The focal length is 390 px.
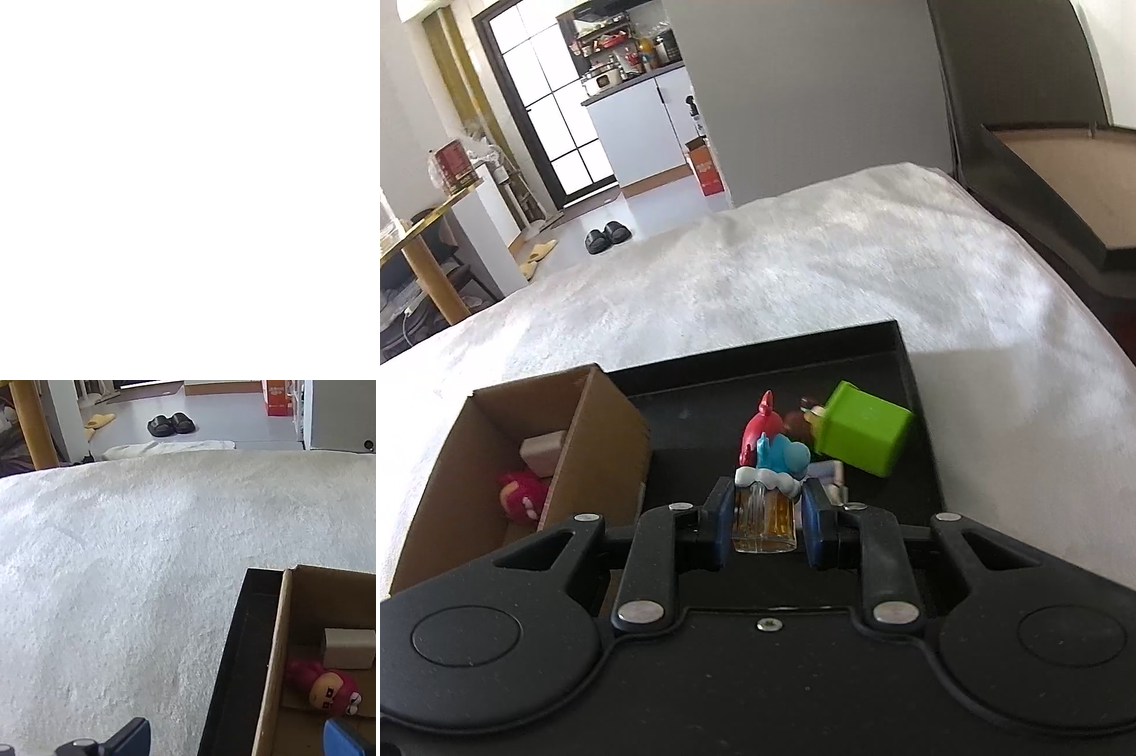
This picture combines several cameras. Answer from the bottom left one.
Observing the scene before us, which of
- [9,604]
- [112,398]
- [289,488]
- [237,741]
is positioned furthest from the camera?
[112,398]

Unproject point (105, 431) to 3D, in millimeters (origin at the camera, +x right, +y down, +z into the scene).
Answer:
(-532, -873, 2317)

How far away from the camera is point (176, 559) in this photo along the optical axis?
49.3cm

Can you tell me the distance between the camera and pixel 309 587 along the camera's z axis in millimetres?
298

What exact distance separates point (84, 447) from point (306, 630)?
6.147ft

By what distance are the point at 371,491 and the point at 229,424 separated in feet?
5.58

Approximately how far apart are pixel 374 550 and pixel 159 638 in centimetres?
29.8

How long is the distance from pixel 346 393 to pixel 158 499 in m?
1.21

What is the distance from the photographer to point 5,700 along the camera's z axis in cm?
36.4

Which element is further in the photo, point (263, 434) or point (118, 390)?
point (118, 390)

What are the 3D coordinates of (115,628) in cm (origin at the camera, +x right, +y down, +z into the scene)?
(-8.0, 6.4, 41.4)

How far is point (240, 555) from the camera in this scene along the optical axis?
48.5 centimetres

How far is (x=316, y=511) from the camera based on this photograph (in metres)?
0.55

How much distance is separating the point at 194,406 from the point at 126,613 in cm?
232.9

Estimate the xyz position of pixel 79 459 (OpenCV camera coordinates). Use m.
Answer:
(-0.562, -0.571, 1.893)

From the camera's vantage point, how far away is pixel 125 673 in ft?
1.19

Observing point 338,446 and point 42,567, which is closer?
point 42,567

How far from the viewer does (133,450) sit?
193.9 cm

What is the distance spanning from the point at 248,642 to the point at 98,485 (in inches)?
18.86

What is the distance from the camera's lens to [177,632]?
1.296 ft

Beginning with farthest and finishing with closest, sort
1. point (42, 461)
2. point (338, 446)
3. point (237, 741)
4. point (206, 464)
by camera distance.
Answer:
point (338, 446) → point (42, 461) → point (206, 464) → point (237, 741)

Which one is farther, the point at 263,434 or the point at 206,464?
the point at 263,434

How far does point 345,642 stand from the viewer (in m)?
0.30
